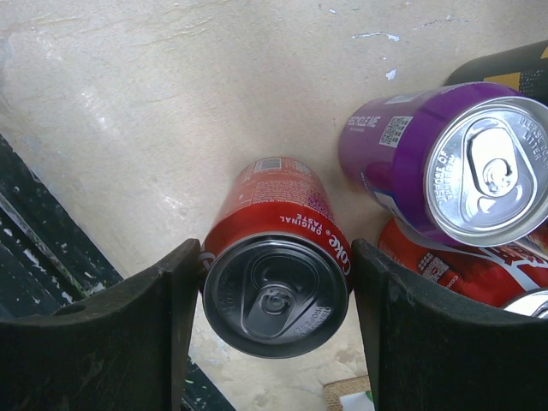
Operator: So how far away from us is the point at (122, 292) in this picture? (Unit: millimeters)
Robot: Estimated at 87 mm.
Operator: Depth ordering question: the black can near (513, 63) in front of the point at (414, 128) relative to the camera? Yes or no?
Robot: No.
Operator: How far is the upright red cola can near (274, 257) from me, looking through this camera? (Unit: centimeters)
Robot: Looks like 11.7 cm.
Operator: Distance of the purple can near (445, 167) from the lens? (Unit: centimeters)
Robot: The depth is 11.8 cm.
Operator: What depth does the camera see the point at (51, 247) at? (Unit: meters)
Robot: 0.233 m from the camera.
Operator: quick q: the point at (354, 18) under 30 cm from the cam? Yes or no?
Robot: Yes.
